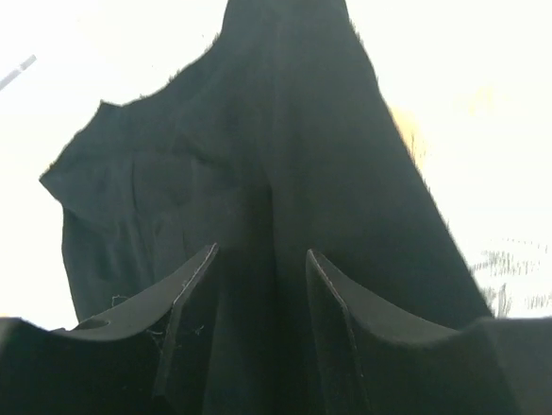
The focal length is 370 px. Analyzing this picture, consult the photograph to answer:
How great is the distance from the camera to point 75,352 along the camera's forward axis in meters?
0.043

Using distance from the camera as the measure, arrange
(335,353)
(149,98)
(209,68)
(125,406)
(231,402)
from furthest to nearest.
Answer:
(149,98) > (209,68) > (231,402) > (335,353) > (125,406)

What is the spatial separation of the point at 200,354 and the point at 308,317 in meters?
0.077

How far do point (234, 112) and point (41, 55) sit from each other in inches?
8.75

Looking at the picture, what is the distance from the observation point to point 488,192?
0.496 ft

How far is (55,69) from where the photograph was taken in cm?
29.4

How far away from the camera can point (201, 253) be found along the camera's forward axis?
135 millimetres

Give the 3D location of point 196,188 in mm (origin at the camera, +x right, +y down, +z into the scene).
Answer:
(-43, -10, 198)

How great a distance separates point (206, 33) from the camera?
0.226m

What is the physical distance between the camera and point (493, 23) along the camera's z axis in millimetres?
156

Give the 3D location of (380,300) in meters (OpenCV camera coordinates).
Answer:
(0.026, 0.023, 0.092)

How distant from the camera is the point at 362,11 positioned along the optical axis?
0.182 meters

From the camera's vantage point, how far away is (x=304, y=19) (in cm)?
18.3

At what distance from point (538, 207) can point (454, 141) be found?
4.0cm

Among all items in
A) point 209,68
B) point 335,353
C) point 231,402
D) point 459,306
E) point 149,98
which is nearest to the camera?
point 335,353

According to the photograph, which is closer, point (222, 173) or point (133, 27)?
point (222, 173)

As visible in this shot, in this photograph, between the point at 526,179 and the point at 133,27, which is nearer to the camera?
the point at 526,179

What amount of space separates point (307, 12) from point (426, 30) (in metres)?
0.057

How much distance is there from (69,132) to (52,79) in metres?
0.056

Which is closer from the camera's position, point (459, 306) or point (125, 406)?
point (125, 406)

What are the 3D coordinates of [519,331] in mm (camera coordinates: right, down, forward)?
(22, 11, 33)

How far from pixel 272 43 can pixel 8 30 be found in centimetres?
25.8

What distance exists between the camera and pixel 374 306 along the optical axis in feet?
0.284
